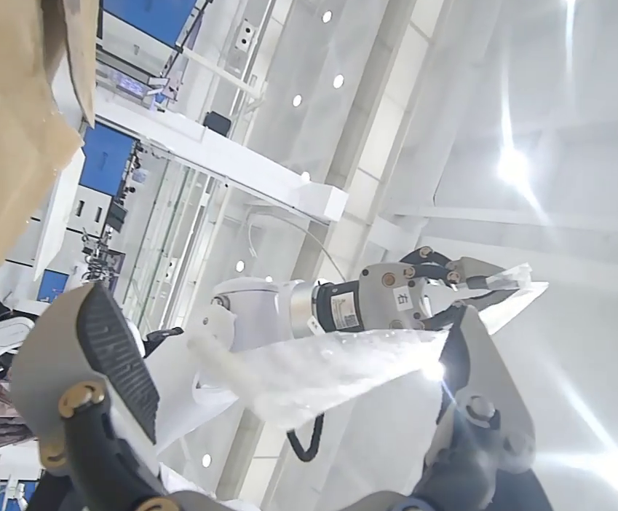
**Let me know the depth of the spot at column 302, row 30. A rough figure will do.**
369 in.

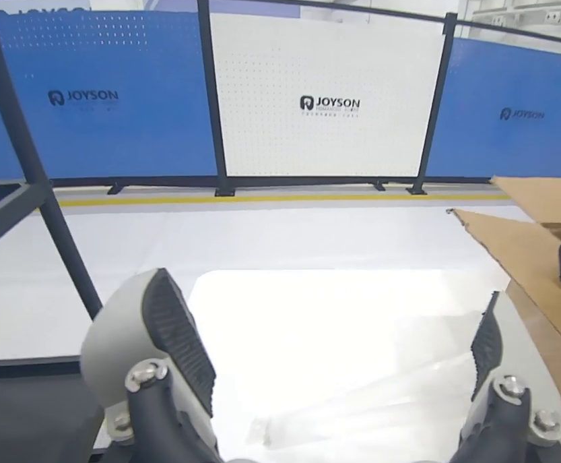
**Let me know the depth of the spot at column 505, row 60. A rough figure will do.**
85 in.

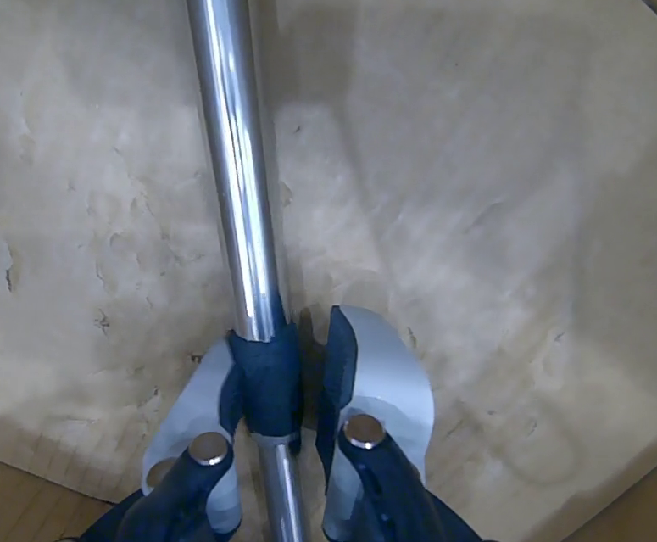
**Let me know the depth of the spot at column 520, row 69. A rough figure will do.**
5 in.

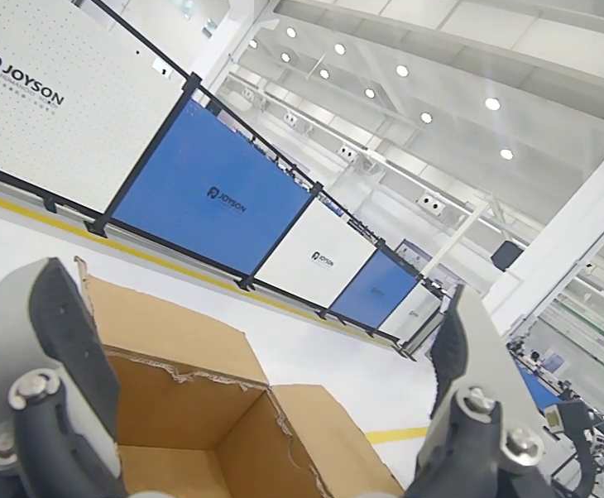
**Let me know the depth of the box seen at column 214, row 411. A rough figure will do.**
23 in.

